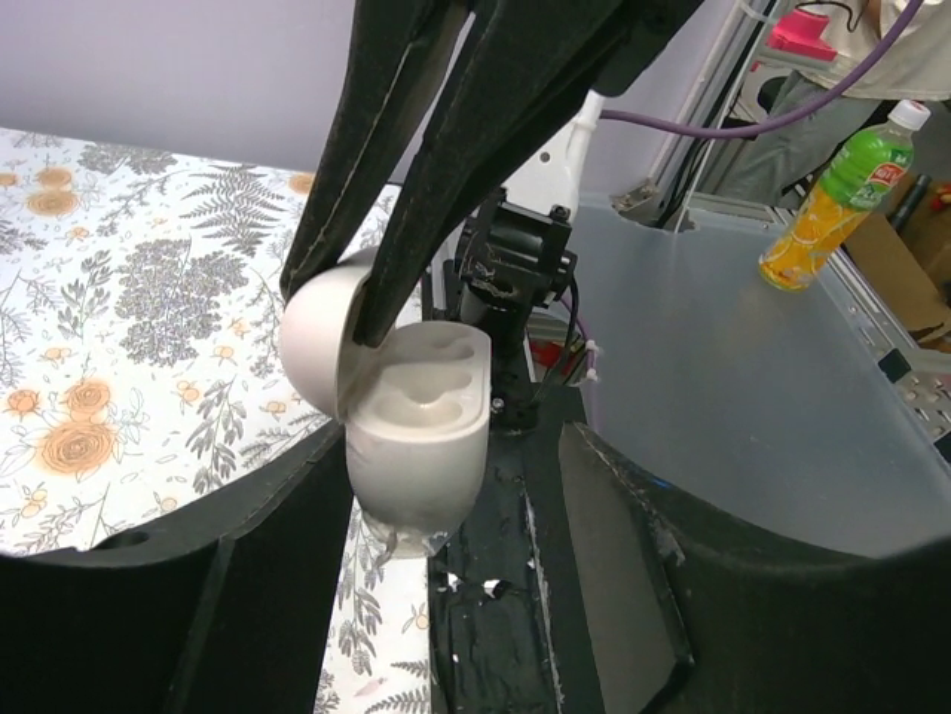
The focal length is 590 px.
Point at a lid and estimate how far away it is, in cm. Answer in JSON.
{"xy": [321, 357], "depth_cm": 8.8}
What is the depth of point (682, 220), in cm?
75.6
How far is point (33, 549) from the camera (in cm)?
33.7
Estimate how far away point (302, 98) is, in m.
0.632
